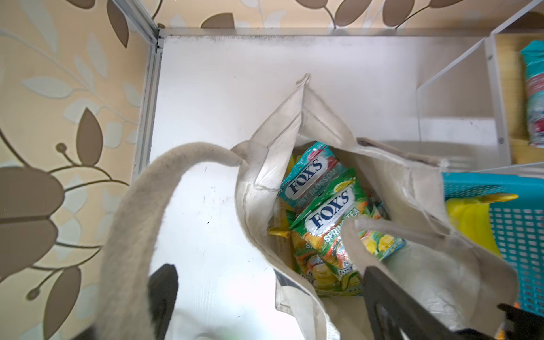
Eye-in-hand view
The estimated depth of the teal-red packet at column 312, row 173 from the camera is 35 centimeters.
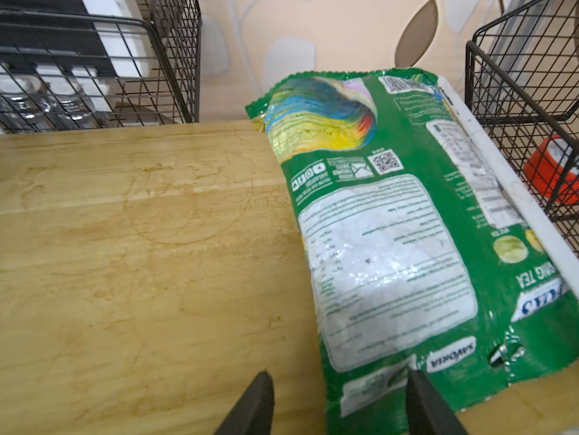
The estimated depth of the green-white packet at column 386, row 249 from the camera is 10 centimeters.
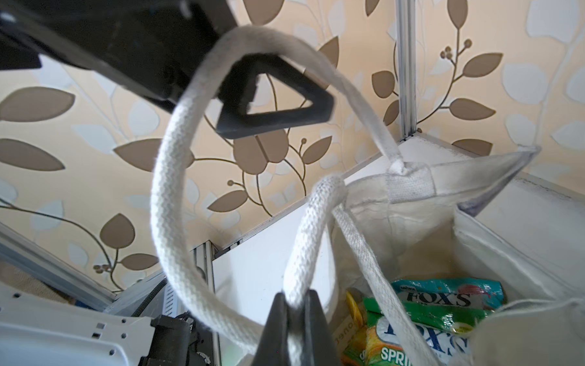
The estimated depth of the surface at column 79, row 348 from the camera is 25 centimeters.
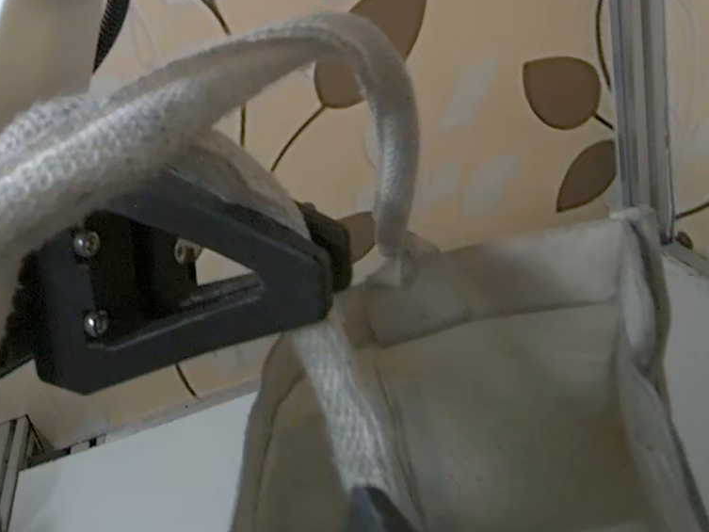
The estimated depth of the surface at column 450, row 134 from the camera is 72 centimeters.
